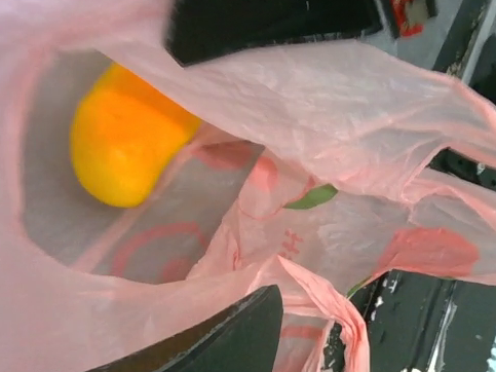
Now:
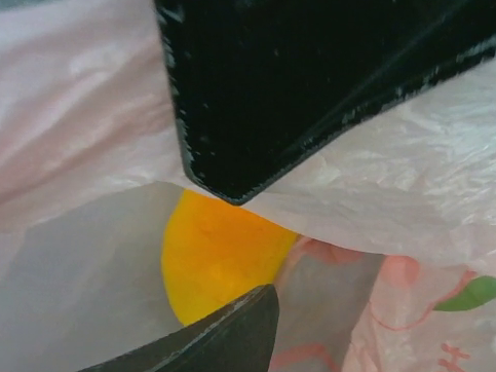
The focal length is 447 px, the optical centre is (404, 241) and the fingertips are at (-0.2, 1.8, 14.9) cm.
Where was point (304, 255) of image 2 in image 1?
[192, 157]
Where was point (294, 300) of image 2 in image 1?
[178, 190]
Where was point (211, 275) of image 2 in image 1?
[115, 153]
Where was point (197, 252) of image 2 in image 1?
[106, 131]
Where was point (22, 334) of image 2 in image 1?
out of view
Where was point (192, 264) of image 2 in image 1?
[100, 140]
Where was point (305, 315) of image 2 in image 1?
[187, 202]
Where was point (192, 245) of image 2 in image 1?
[103, 124]
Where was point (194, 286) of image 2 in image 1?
[100, 158]
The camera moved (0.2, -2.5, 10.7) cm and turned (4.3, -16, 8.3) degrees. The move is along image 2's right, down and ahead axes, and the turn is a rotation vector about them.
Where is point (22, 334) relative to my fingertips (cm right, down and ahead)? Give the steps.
Same point in image 1: out of view, so can't triangulate
Estimated depth ≈ 23.1 cm
Right of the camera ≈ -20.1 cm
Down from the camera ≈ 4.9 cm
Offset = (right, down, depth) - fingertips = (-20.1, 4.9, 23.1) - (-0.2, 1.8, 14.9) = (-19.9, 3.1, 8.2) cm
Between the fingers? no
